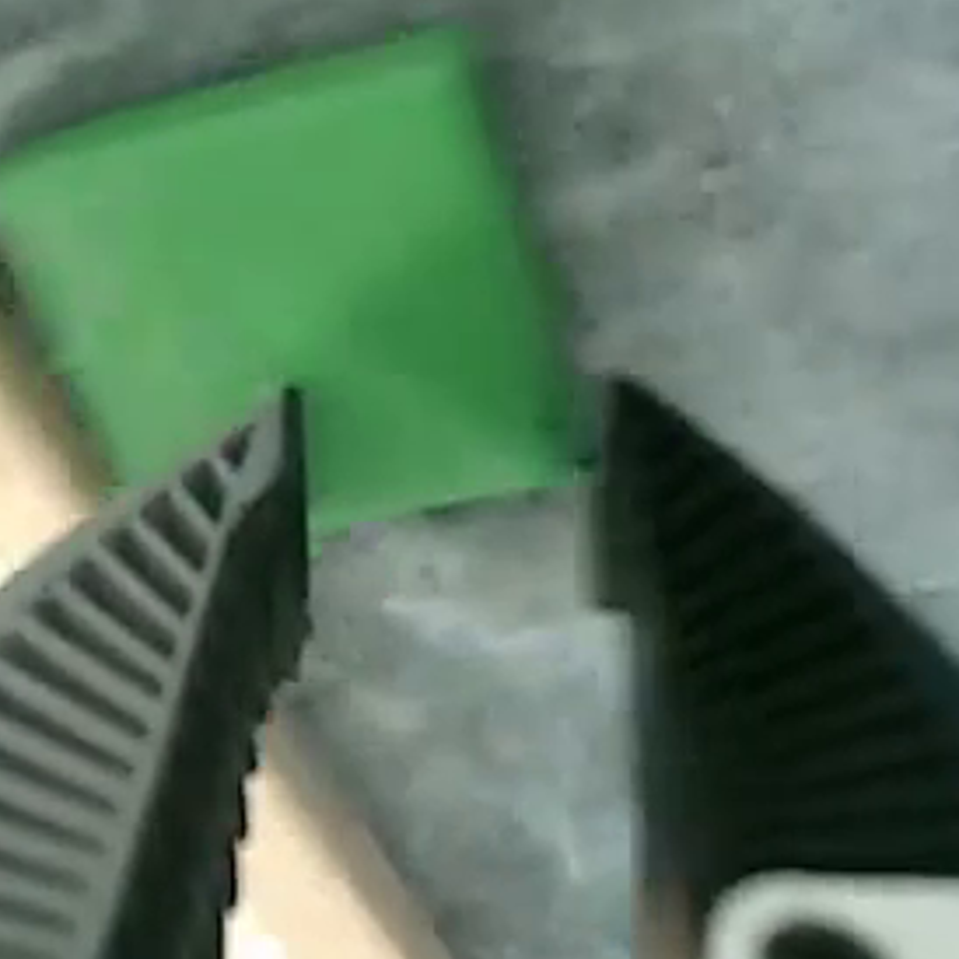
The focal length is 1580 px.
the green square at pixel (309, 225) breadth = 1.4 inches
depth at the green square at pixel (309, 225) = 4.4 inches
